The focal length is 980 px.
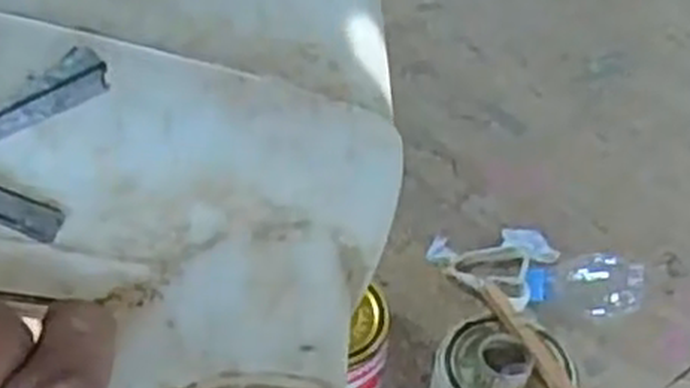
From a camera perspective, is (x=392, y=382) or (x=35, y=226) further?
(x=392, y=382)

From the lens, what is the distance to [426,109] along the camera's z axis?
1158 millimetres

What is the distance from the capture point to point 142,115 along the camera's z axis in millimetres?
245

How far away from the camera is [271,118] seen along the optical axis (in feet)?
0.856

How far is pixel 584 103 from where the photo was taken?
3.892 feet

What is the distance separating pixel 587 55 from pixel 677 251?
0.336 meters

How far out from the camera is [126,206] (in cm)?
25.0

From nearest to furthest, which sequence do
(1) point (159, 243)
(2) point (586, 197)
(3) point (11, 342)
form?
(3) point (11, 342)
(1) point (159, 243)
(2) point (586, 197)

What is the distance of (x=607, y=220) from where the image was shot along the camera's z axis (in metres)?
1.046

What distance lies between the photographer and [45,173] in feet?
0.782

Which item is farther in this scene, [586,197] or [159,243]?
[586,197]

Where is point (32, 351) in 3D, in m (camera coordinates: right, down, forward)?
(-0.076, 0.038, 0.233)

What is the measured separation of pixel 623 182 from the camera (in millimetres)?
1073

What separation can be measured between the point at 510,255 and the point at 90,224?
78.3 centimetres

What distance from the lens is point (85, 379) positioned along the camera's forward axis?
230 mm

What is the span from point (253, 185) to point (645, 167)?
0.905m

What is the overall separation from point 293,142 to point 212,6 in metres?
0.049

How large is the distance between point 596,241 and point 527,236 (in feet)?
0.246

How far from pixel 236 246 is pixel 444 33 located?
103.8cm

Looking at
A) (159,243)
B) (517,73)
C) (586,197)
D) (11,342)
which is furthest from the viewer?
(517,73)

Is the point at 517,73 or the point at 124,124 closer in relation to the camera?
the point at 124,124

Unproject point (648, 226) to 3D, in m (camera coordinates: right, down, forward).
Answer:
(0.316, 0.034, 1.037)

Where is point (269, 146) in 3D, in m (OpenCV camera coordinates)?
(-0.020, -0.012, 0.260)
